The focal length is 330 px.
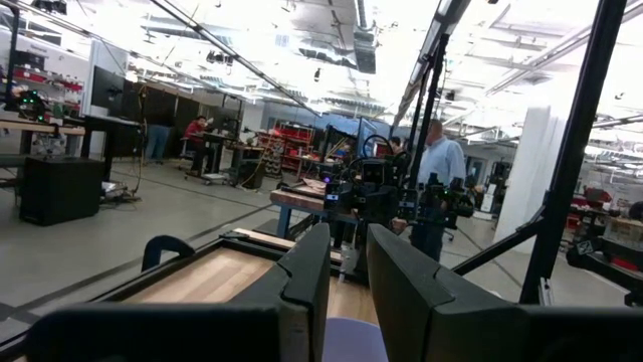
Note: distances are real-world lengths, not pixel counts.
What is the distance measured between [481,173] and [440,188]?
5332mm

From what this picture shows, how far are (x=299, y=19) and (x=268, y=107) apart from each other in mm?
1661

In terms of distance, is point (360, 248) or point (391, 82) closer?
point (360, 248)

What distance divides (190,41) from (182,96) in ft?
3.01

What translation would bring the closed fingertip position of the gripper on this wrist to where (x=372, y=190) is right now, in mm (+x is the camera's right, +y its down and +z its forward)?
(85, -6, 529)

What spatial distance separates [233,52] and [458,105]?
12.628 feet

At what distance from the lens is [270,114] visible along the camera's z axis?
5.91m

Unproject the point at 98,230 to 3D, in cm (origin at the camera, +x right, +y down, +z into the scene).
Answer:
(-213.3, 44.6, 305.9)

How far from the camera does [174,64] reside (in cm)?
550.6

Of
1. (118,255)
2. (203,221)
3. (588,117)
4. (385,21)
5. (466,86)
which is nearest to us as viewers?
(588,117)

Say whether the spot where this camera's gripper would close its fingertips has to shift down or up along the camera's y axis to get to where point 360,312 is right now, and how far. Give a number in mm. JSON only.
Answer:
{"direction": "down", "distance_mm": 224}

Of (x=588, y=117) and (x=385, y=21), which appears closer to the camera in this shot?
(x=588, y=117)

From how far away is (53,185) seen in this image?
9.529 feet

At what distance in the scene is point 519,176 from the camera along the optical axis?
440.4cm

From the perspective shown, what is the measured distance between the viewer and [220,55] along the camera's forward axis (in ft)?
18.32

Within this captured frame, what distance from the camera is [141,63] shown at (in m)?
5.29

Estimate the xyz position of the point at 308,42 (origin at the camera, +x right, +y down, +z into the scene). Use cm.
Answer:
(-24.4, -232.3, 535.0)

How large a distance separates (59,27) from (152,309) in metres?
5.68

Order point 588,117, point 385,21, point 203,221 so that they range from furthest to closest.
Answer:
point 385,21, point 203,221, point 588,117

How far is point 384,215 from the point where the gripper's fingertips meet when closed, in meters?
0.53

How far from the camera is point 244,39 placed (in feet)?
18.21

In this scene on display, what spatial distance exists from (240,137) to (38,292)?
4.16 metres

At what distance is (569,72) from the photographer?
427.5 cm

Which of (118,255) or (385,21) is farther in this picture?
(385,21)

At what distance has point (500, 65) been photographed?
15.482 ft

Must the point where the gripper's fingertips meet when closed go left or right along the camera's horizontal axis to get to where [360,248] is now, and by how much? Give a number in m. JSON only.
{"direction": "right", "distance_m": 0.078}

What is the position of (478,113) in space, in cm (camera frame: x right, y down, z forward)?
(250.0, -113.8, 522.3)
